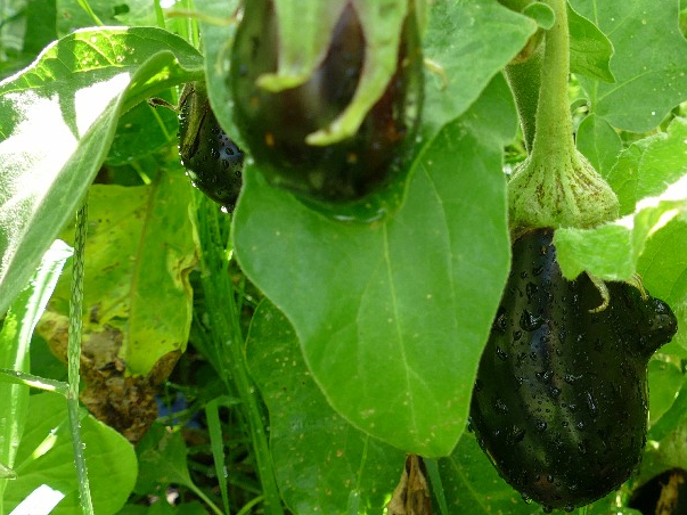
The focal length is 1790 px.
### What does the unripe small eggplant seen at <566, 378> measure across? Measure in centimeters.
Around 4.7 centimeters across.

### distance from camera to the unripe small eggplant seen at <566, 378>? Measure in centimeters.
Depth: 50.0 centimeters.

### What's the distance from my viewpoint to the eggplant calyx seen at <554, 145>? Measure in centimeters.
Maybe 50.8 centimeters.

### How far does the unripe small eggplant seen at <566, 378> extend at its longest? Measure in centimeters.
It's 7.8 centimeters long.

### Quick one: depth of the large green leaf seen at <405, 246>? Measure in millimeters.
It's 444 millimeters away.

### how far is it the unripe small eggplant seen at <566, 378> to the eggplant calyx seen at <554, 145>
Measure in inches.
The distance is about 2.6 inches.

